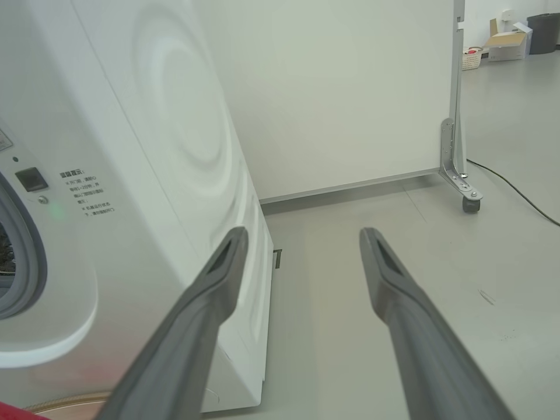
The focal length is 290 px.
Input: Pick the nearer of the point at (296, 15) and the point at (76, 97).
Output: the point at (76, 97)
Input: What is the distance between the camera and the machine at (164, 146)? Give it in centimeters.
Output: 32.9 centimetres
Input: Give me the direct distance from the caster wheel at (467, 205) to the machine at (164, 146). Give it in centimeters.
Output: 76.2 centimetres
